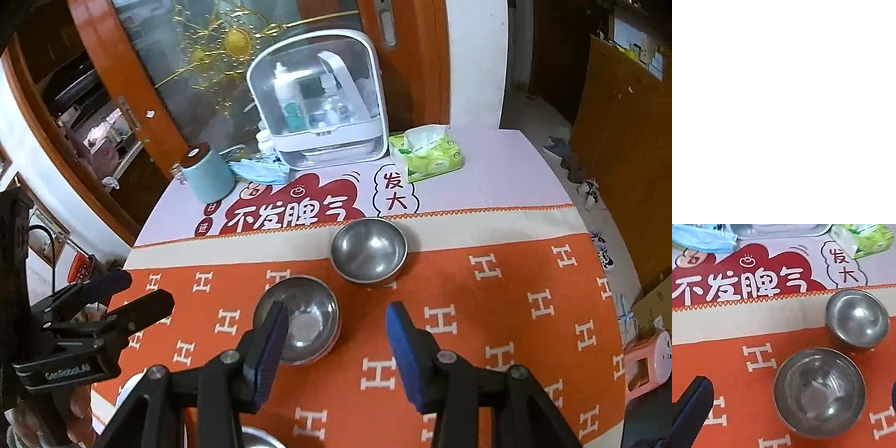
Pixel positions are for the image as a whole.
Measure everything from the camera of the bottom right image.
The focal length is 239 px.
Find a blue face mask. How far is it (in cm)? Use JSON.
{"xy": [698, 238], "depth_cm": 46.0}
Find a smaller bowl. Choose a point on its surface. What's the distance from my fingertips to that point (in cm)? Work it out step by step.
Where the fingertips would meet: pixel (799, 376), depth ≈ 13.1 cm
Smaller bowl: pixel (856, 318), depth ≈ 39.9 cm
Forward = object depth - fingertip depth = 39.9 - 13.1 = 26.8 cm
Right of the fingertips ≈ 9.7 cm
Down from the fingertips ≈ -2.7 cm
Distance = sqrt(forward^2 + right^2 + down^2) = sqrt(26.8^2 + 9.7^2 + (-2.7)^2) = 28.6 cm
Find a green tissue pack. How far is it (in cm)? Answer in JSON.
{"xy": [862, 236], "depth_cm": 50.4}
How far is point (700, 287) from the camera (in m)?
0.431
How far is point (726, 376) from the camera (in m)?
0.345
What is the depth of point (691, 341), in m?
0.367
